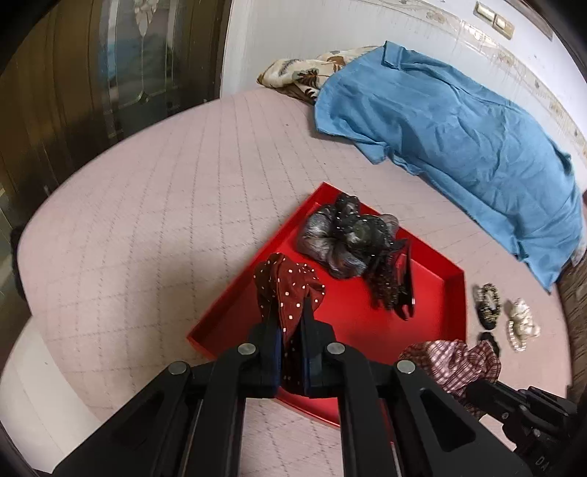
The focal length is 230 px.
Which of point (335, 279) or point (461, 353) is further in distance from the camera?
point (335, 279)

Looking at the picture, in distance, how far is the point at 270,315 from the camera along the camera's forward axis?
0.324 feet

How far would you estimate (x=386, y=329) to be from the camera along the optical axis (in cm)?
20.4

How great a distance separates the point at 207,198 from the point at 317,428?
0.28m

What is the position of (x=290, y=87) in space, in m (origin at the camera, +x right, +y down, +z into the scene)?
(-0.005, -0.488, 0.572)

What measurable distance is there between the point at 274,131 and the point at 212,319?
40.5cm

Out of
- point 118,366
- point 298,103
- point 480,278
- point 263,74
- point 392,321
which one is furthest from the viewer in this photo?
point 263,74

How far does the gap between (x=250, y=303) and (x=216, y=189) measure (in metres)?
0.17

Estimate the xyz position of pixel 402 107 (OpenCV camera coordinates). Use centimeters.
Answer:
(26.7, -33.5, 42.3)

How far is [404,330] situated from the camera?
20.7 cm

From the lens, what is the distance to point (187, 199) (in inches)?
10.24

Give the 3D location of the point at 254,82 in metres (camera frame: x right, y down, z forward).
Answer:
(-0.180, -0.784, 0.863)

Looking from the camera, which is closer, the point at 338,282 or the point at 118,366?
the point at 118,366

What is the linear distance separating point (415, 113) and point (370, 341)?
0.52 metres

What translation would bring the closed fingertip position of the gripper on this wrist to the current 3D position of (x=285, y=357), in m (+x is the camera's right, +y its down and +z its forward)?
(-0.003, 0.014, -0.039)

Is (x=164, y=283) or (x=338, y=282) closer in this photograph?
(x=164, y=283)

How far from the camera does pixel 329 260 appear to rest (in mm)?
215

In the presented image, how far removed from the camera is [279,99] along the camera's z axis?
0.56 meters

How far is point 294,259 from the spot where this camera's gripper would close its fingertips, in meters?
0.10

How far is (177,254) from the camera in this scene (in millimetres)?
207

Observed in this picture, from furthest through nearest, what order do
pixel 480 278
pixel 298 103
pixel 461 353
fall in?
pixel 298 103 → pixel 480 278 → pixel 461 353

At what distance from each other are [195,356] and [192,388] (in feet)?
0.35

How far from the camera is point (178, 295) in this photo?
0.591 feet

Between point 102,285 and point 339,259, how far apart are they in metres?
0.24

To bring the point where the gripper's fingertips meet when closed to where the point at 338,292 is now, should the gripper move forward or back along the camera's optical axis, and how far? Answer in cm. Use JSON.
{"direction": "forward", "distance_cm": 8.8}

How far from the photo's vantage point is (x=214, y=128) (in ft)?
1.33

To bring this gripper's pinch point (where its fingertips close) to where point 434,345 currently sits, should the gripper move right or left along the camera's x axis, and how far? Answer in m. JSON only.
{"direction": "right", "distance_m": 0.087}
